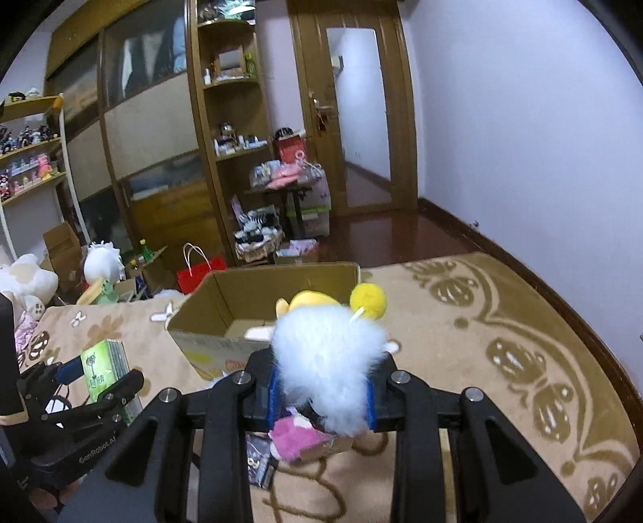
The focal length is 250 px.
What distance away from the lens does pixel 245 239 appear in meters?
1.353

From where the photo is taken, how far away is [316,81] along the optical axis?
150.7 cm

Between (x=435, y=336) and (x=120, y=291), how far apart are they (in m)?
1.240

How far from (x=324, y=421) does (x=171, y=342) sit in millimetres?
448

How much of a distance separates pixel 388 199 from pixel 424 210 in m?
0.340

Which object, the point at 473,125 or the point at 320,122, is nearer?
the point at 473,125

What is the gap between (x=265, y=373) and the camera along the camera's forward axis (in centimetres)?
8.1

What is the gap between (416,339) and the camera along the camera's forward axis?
1.111 feet

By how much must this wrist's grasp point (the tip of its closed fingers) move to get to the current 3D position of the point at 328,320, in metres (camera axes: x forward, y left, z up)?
(-0.035, -0.002, 0.016)

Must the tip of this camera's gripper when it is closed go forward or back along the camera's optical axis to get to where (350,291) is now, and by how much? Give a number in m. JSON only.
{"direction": "forward", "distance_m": 0.234}

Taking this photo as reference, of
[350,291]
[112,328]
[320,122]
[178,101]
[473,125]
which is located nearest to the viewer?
[350,291]

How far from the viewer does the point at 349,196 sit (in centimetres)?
207.2

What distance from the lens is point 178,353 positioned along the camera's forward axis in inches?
15.01

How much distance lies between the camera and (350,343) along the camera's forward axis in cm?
8.7

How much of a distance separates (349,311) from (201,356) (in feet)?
0.908

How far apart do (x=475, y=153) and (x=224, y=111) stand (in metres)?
1.590

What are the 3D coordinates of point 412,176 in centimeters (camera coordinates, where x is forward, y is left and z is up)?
(197.2, -79.9, 79.3)

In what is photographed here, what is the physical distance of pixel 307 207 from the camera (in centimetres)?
156.1

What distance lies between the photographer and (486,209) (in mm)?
1260

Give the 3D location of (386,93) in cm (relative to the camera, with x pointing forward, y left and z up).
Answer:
(158.9, -52.3, 139.6)

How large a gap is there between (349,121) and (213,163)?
1.156 m

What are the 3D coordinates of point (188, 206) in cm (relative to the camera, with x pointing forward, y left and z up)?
(136.0, 82.3, 37.7)

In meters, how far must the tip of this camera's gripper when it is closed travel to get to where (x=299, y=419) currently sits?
0.159

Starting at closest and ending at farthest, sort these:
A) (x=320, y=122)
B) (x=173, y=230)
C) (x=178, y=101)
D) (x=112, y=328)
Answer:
1. (x=112, y=328)
2. (x=178, y=101)
3. (x=173, y=230)
4. (x=320, y=122)

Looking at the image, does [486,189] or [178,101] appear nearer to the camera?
[178,101]

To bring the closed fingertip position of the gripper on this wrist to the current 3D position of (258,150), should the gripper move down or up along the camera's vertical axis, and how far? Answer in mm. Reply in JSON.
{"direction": "up", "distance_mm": 706}

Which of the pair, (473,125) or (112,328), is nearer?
(112,328)
